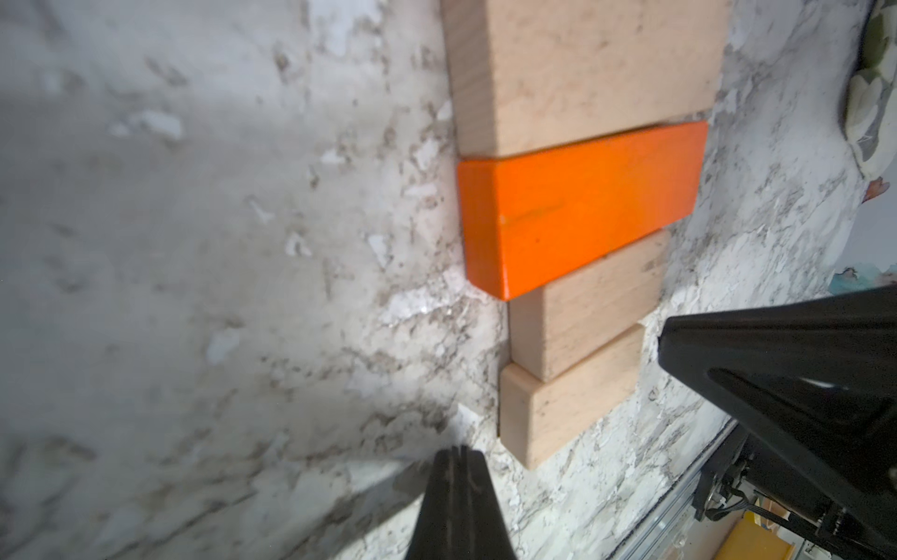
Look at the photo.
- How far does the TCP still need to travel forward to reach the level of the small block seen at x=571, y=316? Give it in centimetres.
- About 1.2 centimeters
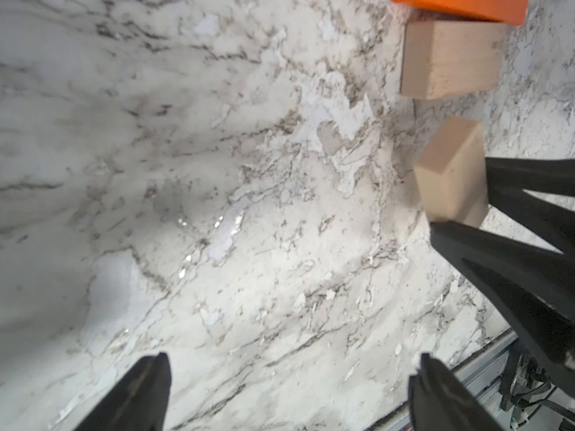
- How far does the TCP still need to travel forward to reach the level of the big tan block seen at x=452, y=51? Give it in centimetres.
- About 9.5 centimeters
